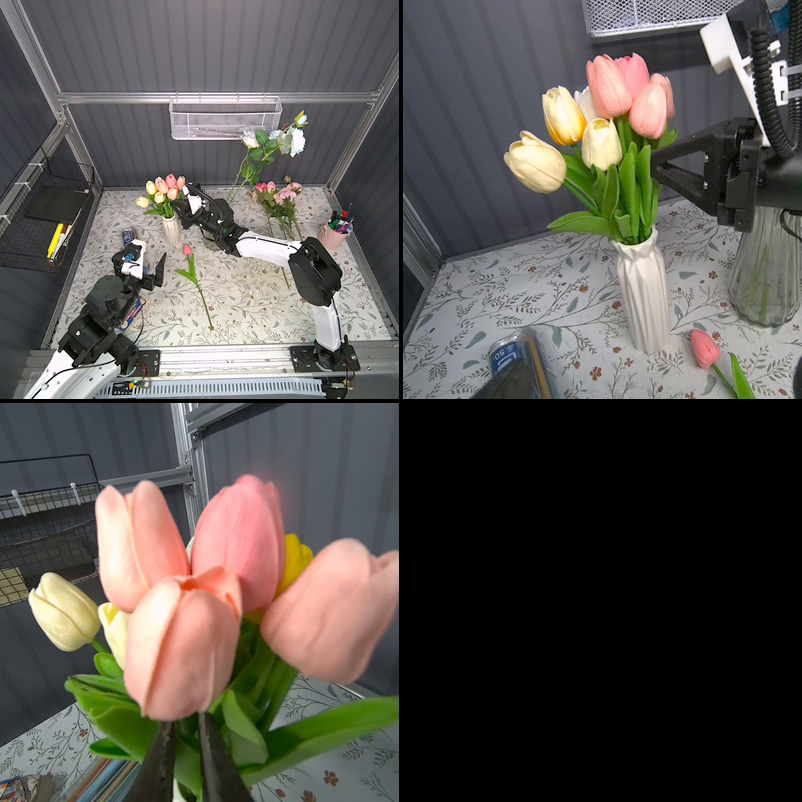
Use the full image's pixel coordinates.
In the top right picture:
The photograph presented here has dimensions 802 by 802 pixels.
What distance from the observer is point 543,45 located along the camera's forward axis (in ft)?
1.74

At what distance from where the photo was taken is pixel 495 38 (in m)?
0.52

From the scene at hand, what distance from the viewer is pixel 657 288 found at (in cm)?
33.1

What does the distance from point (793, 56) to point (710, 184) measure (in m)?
0.10

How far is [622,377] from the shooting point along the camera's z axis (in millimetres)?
378

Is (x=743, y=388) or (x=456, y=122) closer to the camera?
(x=743, y=388)

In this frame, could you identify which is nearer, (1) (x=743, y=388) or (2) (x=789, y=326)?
(1) (x=743, y=388)

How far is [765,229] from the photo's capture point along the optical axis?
1.005 feet

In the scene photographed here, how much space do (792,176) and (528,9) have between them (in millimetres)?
487

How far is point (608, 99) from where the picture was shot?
0.23 metres

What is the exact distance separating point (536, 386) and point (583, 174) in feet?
0.79

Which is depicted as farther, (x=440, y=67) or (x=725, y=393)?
(x=440, y=67)

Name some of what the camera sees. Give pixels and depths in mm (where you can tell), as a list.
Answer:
- white ribbed vase (643, 289): 326 mm
- glass vase (764, 272)

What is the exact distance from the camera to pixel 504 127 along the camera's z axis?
1.927 ft

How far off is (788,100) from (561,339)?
16.59 inches

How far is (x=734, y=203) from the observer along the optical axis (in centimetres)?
19.2

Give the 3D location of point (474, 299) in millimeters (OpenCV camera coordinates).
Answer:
(-219, 168, 565)

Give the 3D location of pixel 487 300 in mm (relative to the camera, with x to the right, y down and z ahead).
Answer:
(-195, 168, 555)
